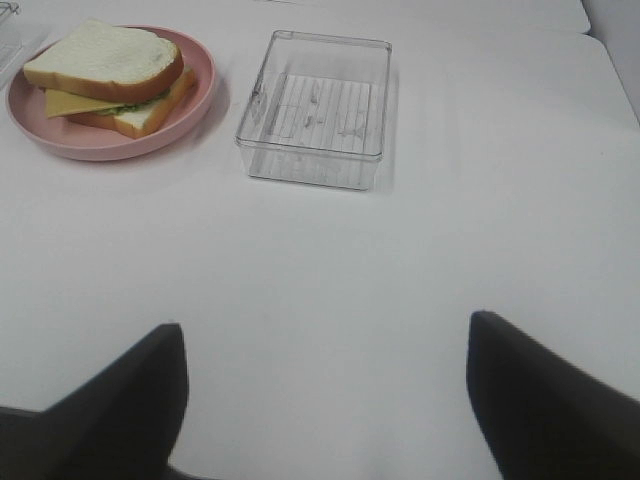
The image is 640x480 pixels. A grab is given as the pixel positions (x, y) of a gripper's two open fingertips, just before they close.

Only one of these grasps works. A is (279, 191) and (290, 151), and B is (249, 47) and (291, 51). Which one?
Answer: A

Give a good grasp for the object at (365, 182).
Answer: [[240, 87], [286, 90]]

